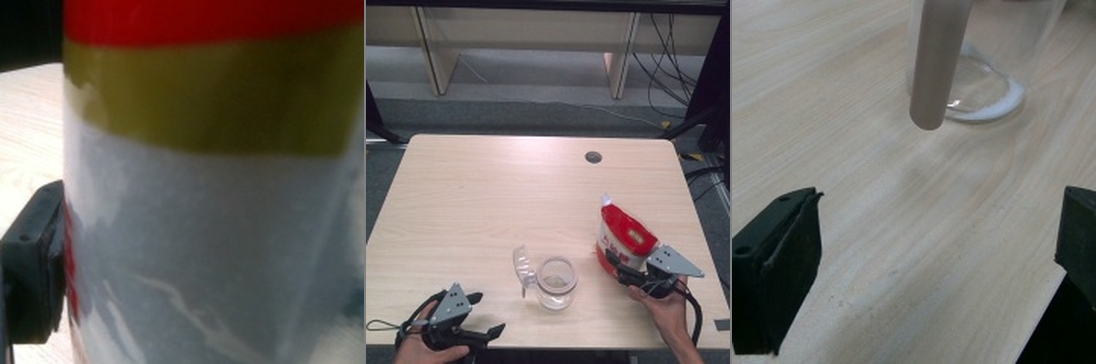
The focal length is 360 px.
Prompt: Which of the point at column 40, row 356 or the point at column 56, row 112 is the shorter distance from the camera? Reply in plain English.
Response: The point at column 40, row 356 is closer.

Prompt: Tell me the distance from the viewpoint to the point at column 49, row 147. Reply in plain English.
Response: Somewhere near 13.6 inches.

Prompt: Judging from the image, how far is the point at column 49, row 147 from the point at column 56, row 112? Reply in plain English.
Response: It's about 4.2 inches.

